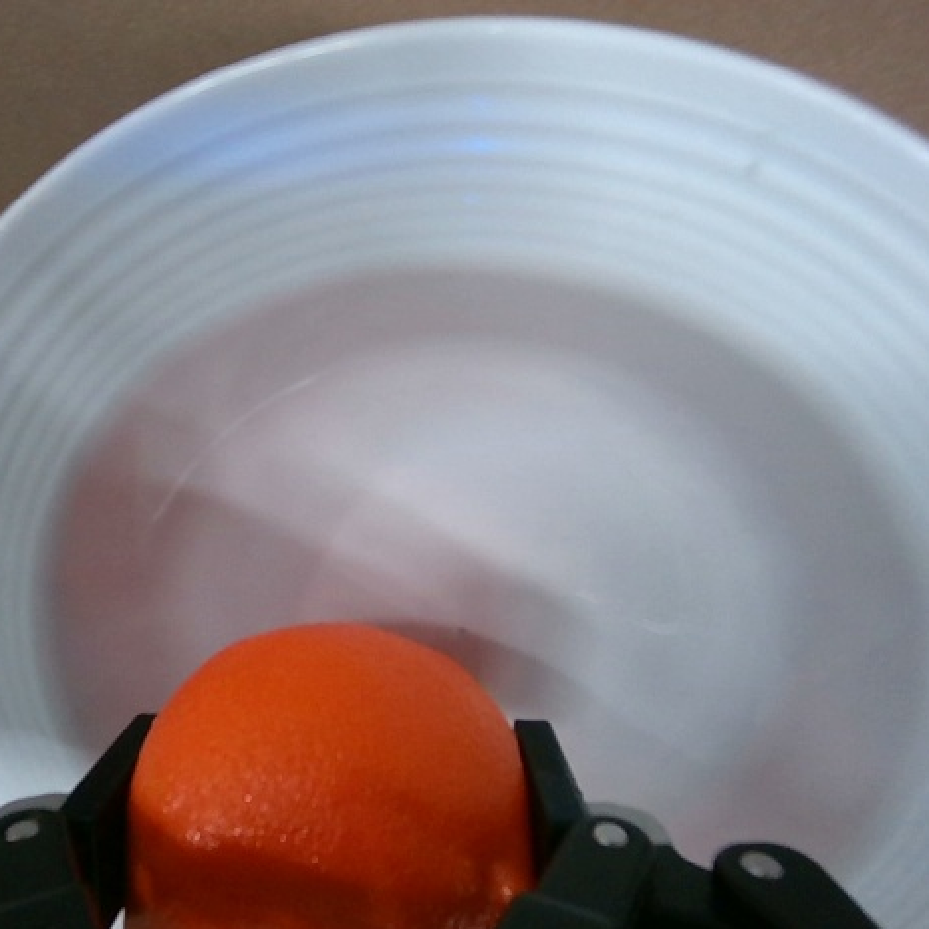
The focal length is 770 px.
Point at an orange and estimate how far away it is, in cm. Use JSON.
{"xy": [330, 793], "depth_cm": 11.2}
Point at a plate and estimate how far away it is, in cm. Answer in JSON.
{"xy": [572, 352], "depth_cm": 13.1}
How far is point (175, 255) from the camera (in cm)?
13.1
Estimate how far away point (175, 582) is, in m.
0.164
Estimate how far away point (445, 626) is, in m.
0.159
